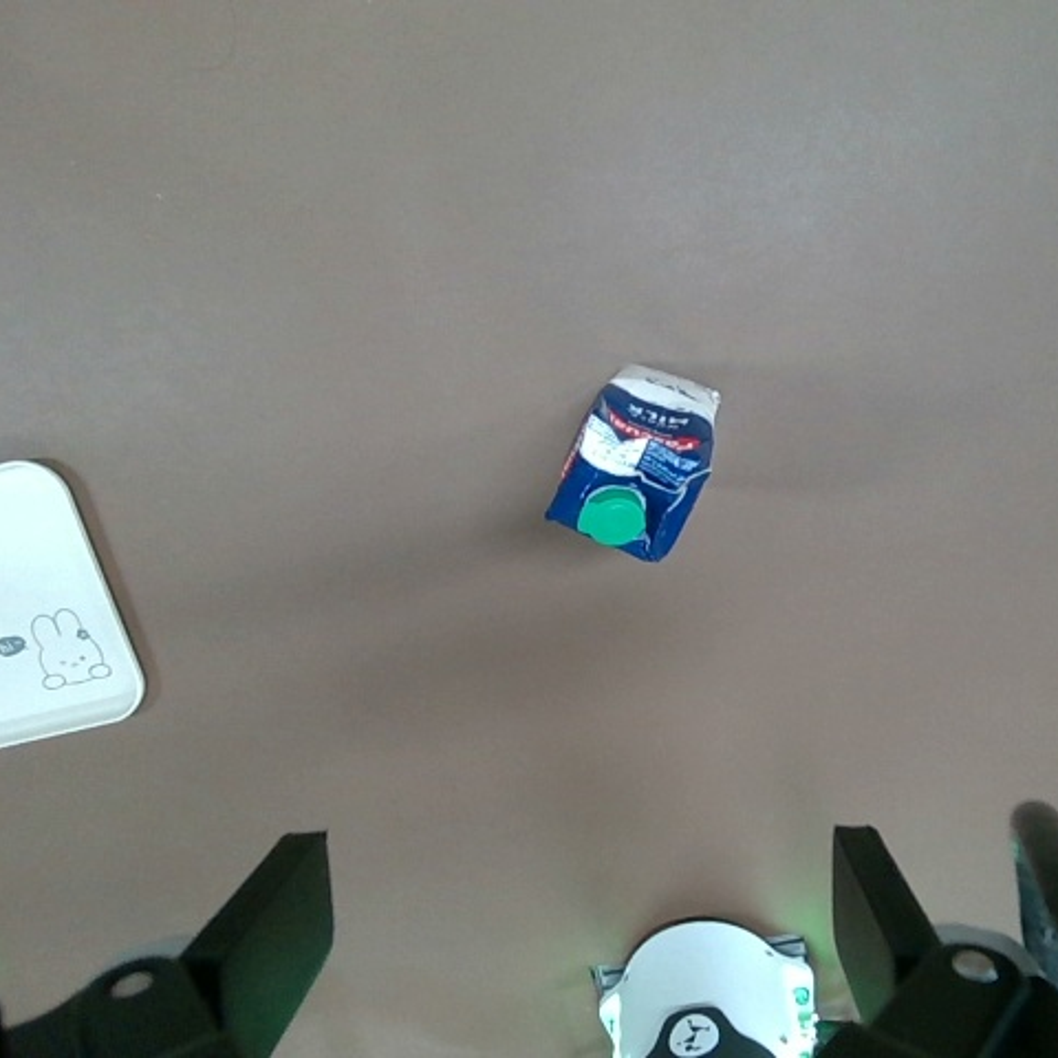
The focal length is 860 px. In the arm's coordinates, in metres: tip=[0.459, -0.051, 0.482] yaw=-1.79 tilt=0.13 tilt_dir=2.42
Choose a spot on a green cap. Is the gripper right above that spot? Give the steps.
Green cap: at (616, 512)
Where the gripper would land: (645, 519)
Offset right in the picture ≈ -0.015 m
Offset up in the picture ≈ 0.005 m
Picture right, in the arm's axes = (cos(yaw), sin(yaw)) = (cos(-1.79), sin(-1.79)) = (-0.217, -0.976)
Picture up, in the arm's axes = (-sin(yaw), cos(yaw)) = (0.976, -0.217)
Move = offset right × picture right + offset up × picture up = -0.015 × (-0.217, -0.976) + 0.005 × (0.976, -0.217) = (0.008, 0.014) m
Goal = tip + move = (0.459, -0.051) + (0.008, 0.014) = (0.467, -0.037) m
Distance to move = √(0.008² + 0.014²) = 0.016 m
Lined up (within 0.02 m)? 0.016 < 0.02, so yes
